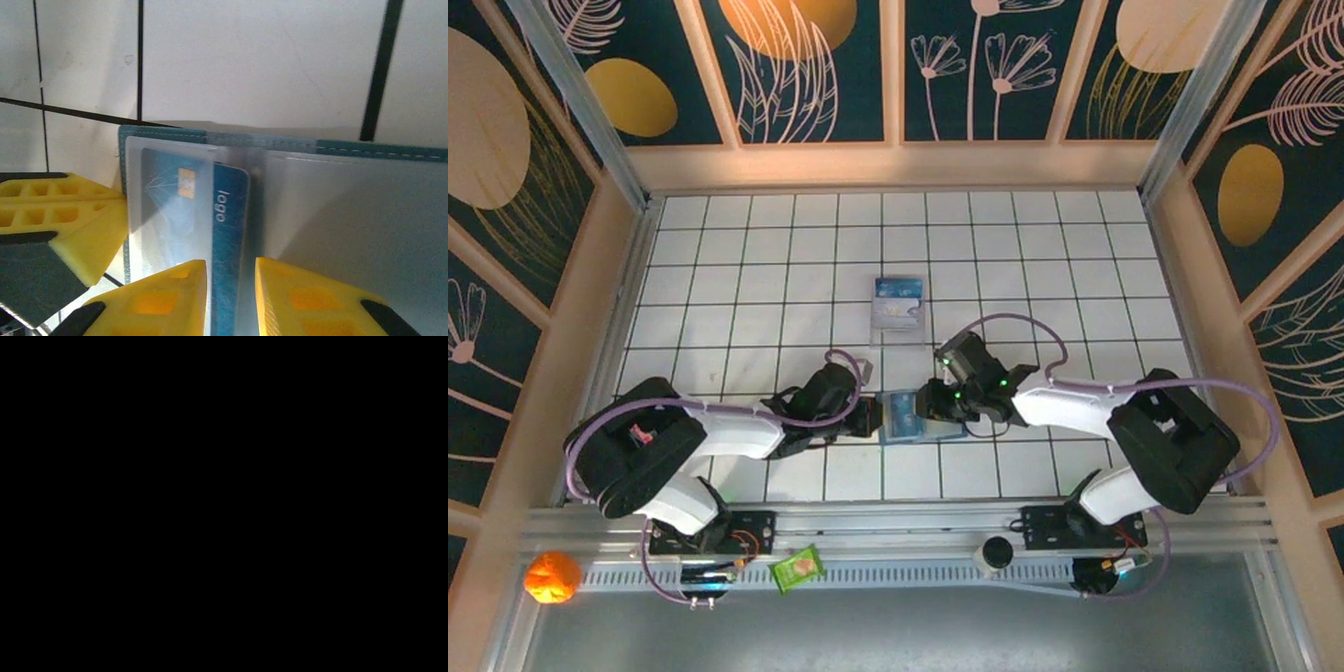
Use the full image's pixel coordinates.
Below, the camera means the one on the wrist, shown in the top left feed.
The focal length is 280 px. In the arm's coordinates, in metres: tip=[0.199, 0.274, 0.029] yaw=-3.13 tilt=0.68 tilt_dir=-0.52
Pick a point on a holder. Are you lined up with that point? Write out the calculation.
Holder: pixel (294, 144)
Spot straight below the gripper: (239, 265)
Gap right in the picture: about 0.015 m
Gap up in the picture: about 0.043 m
Picture right, in the arm's axes = (cos(yaw), sin(yaw)) = (cos(-3.13), sin(-3.13)) = (-1.000, -0.012)
Picture up, in the arm's axes = (-sin(yaw), cos(yaw)) = (0.012, -1.000)
Move = gap right * picture right + gap up * picture up = 0.015 * (-1.000, -0.012) + 0.043 * (0.012, -1.000) = (-0.014, -0.043) m
Goal = tip + move = (0.199, 0.274) + (-0.014, -0.043) = (0.185, 0.231) m
Length of the move = sqrt((-0.014)^2 + (-0.043)^2) = 0.045 m
Lined up (within 0.02 m)? 0.045 >= 0.02, so no
